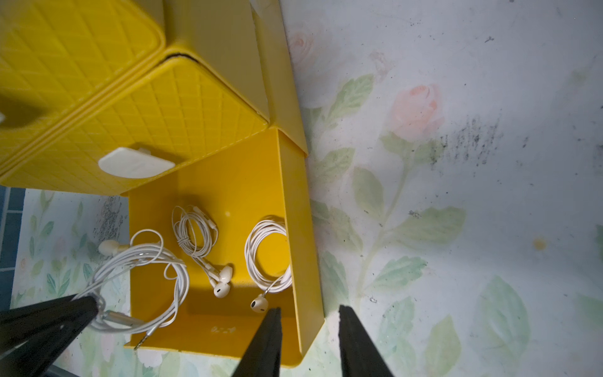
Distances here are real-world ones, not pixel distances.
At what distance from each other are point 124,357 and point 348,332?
1.278 feet

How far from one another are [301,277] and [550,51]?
24.7 cm

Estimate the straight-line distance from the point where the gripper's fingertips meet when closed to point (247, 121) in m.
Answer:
0.11

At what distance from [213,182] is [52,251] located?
424 millimetres

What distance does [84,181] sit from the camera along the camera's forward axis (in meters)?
0.16

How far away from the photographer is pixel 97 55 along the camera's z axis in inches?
3.14

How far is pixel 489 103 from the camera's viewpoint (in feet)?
0.56

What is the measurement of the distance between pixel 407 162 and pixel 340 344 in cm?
15.0

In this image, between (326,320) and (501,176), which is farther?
(326,320)

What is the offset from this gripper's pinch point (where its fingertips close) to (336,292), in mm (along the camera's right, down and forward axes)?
(30, 34, 104)

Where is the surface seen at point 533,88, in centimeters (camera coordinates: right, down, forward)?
(17.4, -7.7, 16.1)

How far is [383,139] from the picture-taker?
19.8cm

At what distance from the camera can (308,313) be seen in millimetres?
165

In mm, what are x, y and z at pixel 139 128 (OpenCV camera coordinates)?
(-94, -36, 121)

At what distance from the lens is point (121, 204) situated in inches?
13.64

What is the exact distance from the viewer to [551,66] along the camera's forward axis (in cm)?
15.8

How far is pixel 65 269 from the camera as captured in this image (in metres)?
0.39

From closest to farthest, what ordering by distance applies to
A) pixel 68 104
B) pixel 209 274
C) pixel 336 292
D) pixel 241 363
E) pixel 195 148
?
pixel 241 363 → pixel 68 104 → pixel 195 148 → pixel 336 292 → pixel 209 274

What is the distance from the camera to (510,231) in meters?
0.16

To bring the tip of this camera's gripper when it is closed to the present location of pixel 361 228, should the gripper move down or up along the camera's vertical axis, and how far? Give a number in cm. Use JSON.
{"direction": "up", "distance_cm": 2.2}

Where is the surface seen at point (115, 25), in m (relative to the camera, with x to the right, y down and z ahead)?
(-0.064, -0.054, 0.072)

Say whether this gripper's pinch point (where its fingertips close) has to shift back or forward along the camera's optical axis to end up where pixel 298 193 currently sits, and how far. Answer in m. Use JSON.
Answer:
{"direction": "forward", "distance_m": 0.087}

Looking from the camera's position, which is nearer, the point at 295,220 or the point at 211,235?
the point at 295,220

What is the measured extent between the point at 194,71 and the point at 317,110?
0.15m

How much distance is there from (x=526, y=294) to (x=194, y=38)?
248 millimetres

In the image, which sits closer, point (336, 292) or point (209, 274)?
point (336, 292)

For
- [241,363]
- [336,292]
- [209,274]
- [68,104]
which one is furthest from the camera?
[209,274]
